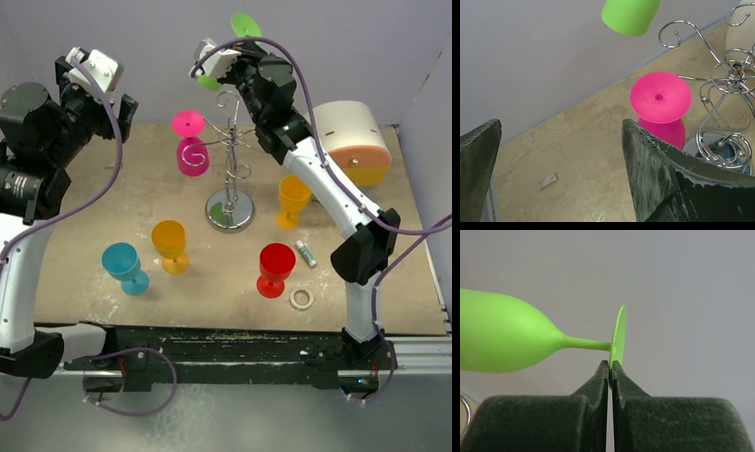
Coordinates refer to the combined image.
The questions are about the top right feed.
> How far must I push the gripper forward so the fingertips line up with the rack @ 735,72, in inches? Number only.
5.1
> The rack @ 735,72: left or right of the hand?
right
